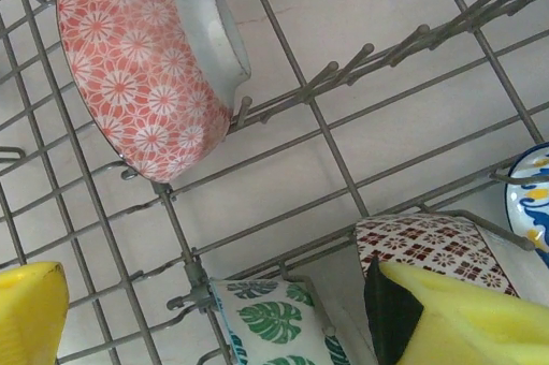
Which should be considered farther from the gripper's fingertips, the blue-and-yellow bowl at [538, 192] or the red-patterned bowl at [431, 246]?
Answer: the blue-and-yellow bowl
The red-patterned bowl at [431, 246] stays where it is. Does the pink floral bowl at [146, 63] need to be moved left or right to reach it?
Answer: right
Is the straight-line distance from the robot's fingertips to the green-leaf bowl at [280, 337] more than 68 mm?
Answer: yes
